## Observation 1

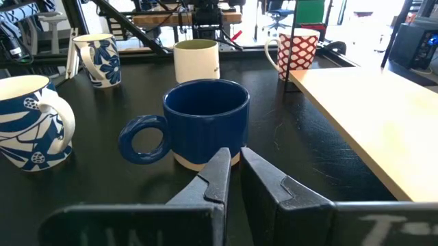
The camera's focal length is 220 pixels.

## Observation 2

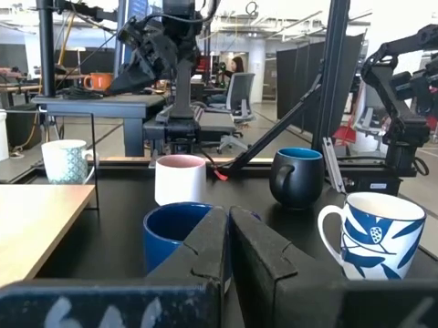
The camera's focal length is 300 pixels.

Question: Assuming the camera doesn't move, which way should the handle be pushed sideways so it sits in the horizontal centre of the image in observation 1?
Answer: right

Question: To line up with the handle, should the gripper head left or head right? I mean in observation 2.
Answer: right

